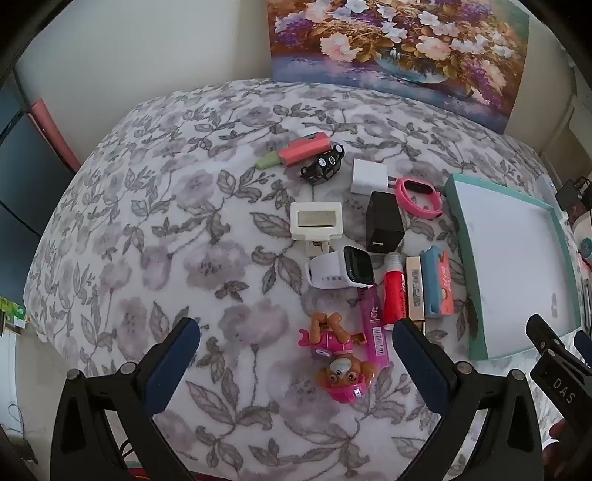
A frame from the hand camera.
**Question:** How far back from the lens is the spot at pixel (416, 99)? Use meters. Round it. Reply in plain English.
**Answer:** The spot at pixel (416, 99) sits 0.36 m from the camera.

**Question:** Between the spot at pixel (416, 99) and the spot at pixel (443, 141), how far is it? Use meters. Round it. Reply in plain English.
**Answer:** The straight-line distance between the spot at pixel (443, 141) and the spot at pixel (416, 99) is 0.16 m.

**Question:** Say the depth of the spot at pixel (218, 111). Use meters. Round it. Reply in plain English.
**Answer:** The scene depth at the spot at pixel (218, 111) is 0.37 m.

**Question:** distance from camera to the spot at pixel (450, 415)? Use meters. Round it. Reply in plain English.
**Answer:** From where the picture was taken, the spot at pixel (450, 415) is about 0.04 m away.

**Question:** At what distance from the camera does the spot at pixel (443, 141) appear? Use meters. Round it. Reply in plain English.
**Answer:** From where the picture was taken, the spot at pixel (443, 141) is about 0.30 m away.

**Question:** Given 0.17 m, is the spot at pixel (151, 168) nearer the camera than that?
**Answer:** no

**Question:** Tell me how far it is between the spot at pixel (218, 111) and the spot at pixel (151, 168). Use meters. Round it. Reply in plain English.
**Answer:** Measured in 3D, the distance from the spot at pixel (218, 111) to the spot at pixel (151, 168) is 0.18 m.

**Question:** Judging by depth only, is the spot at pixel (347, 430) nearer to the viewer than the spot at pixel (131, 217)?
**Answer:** yes

